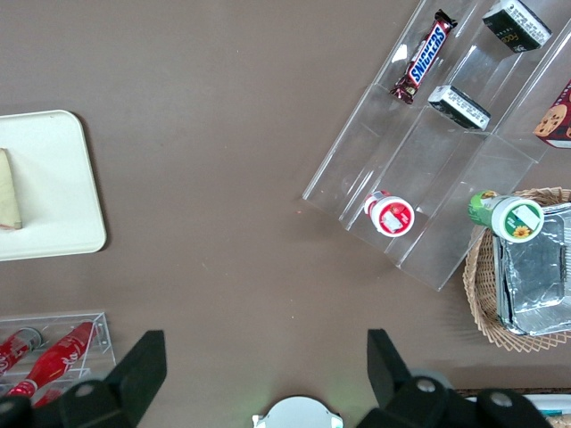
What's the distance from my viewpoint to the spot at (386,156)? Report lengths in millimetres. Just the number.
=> 594
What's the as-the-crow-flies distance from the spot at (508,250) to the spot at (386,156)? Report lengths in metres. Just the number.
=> 0.236
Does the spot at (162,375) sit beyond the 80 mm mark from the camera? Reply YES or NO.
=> YES
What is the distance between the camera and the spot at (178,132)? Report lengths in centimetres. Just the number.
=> 58.7
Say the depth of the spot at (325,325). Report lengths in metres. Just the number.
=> 0.673
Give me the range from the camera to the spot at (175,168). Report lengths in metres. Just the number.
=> 0.601
